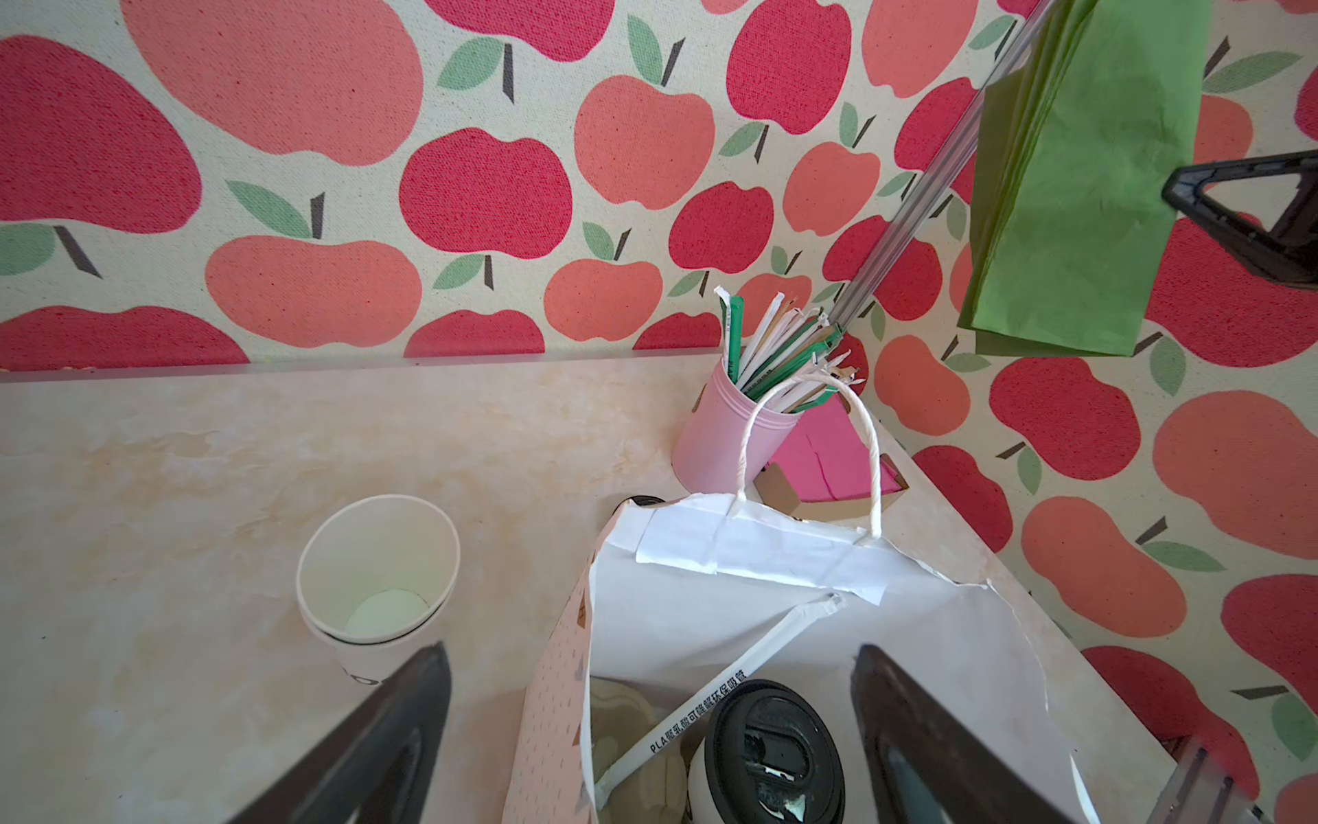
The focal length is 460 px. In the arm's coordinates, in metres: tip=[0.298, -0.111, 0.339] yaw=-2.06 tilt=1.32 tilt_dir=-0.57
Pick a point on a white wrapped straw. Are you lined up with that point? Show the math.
White wrapped straw: pixel (721, 684)
Where the gripper would land, going straight down: (567, 764)
Gap right in the picture ≈ 0.118 m
Gap up in the picture ≈ 0.073 m
Picture right, in the arm's axes = (cos(yaw), sin(yaw)) = (cos(-2.06), sin(-2.06)) = (-0.470, -0.883)
Picture up, in the arm's axes = (-sin(yaw), cos(yaw)) = (0.883, -0.470)
Move = gap right · picture right + gap up · picture up = 0.118 · (-0.470, -0.883) + 0.073 · (0.883, -0.470) = (0.009, -0.139) m
Goal = tip + move = (0.298, -0.111) + (0.009, -0.139) = (0.307, -0.250) m
Distance to move = √(0.009² + (-0.139)²) = 0.139 m
Lined up (within 0.02 m)? 0.139 ≥ 0.02, so no
